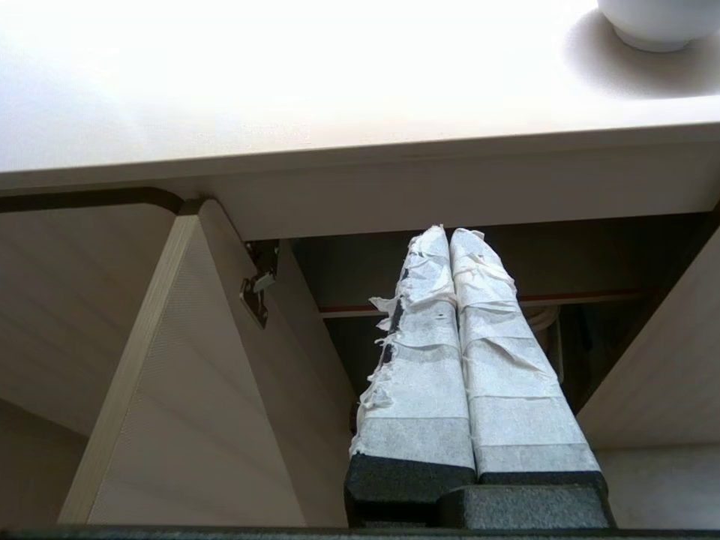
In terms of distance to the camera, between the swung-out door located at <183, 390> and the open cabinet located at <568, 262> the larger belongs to the open cabinet.
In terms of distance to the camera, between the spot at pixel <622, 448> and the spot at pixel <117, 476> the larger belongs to the spot at pixel <622, 448>.
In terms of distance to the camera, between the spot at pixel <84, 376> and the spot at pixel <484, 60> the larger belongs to the spot at pixel <84, 376>.
